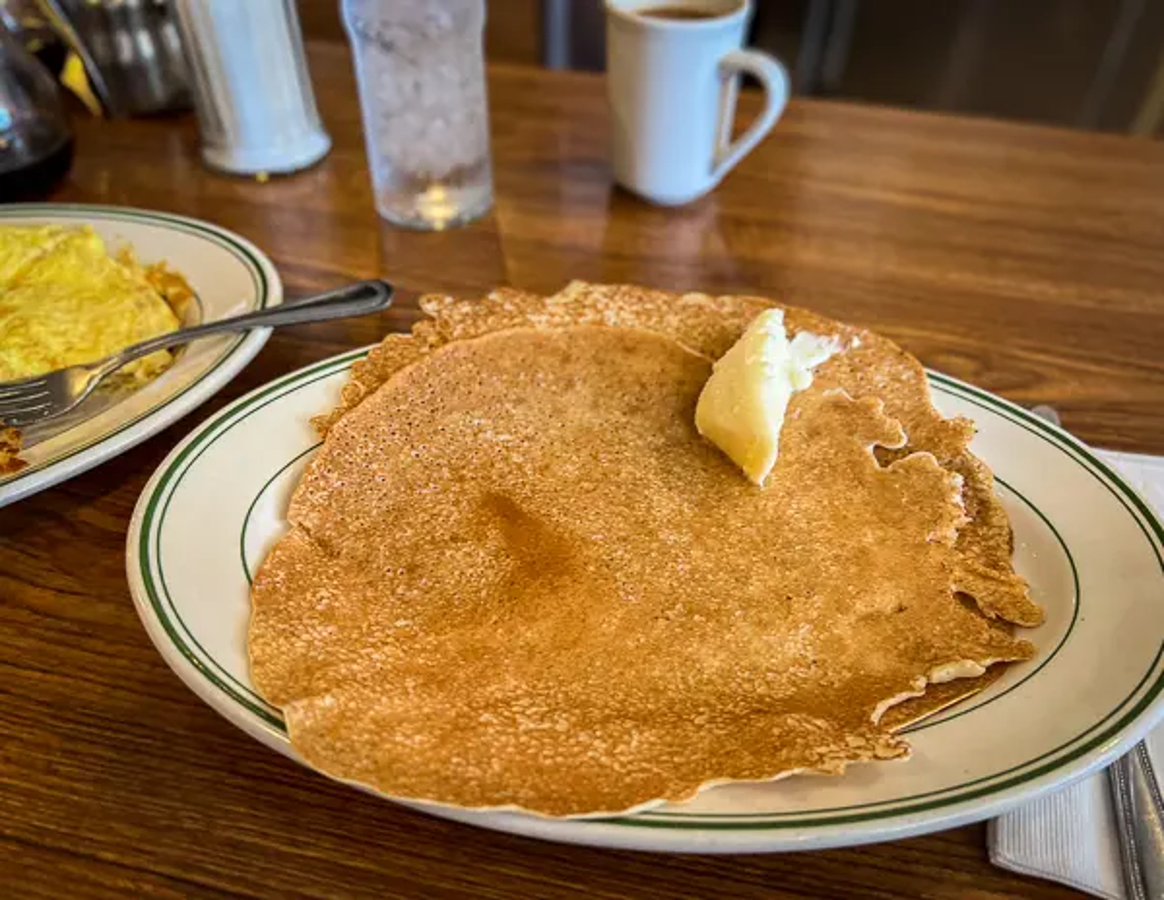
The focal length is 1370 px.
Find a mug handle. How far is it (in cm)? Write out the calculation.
Position in the image: (728, 107)
Opposite edges: (716, 183), (765, 53)
Size in pixels = √((765 - 716)² + (183 - 53)²) = 139 px
Physical size ≈ 6.1 cm
Distance from the camera = focal length · physical size / size in pixels = 1370 · 6.1 / 139 = 60.1 cm
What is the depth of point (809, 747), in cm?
34.1
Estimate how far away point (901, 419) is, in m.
0.438
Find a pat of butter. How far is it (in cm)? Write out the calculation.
Position in the image: (757, 390)
Opposite edges: (726, 452), (782, 311)
Size in pixels = √((782 - 726)² + (452 - 311)²) = 152 px
Physical size ≈ 4.8 cm
Distance from the camera = focal length · physical size / size in pixels = 1370 · 4.8 / 152 = 43.3 cm
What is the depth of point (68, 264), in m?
0.513
